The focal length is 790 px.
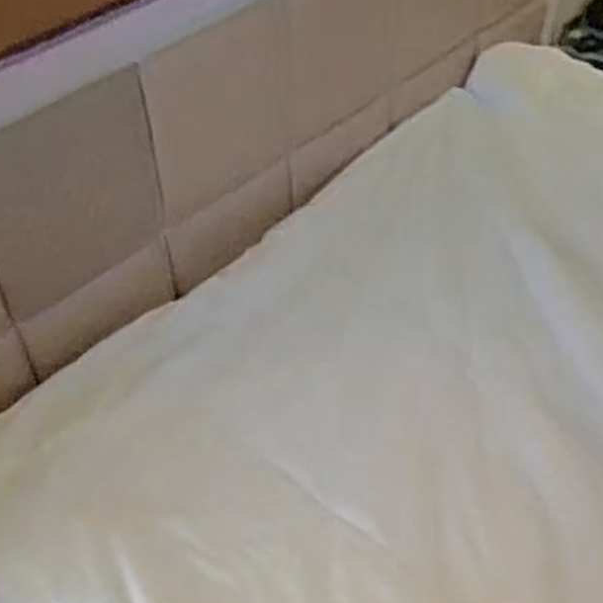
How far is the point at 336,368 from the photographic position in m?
1.351

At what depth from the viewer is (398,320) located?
57.34 inches

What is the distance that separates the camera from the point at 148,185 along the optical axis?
1334mm

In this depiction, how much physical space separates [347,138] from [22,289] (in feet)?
2.390

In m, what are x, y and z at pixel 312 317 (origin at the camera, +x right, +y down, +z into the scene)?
(0.019, 0.036, 1.452)

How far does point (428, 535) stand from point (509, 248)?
700mm

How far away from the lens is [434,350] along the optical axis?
1.396 meters

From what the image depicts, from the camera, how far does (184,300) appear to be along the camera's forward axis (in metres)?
1.443

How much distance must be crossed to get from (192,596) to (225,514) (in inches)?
5.14

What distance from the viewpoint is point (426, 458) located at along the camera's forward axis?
3.790 ft

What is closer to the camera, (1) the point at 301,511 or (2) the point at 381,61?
(1) the point at 301,511

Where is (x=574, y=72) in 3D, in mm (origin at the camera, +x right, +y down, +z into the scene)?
(611, -496, 1943)

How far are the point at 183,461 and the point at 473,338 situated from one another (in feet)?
1.900

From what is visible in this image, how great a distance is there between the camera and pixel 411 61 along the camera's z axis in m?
1.706

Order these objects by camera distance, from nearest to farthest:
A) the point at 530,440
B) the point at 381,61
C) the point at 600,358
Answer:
1. the point at 530,440
2. the point at 600,358
3. the point at 381,61

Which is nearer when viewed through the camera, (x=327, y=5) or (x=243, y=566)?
(x=243, y=566)

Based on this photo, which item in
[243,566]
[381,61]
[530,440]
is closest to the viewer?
[243,566]

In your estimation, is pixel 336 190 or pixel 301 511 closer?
pixel 301 511

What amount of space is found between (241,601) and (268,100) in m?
0.845

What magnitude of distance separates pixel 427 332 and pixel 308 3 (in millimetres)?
577

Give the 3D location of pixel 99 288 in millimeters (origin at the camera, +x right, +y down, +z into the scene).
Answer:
(-336, -17, 1324)

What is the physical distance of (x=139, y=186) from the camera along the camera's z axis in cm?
132.1

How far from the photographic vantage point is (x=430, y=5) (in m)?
1.678
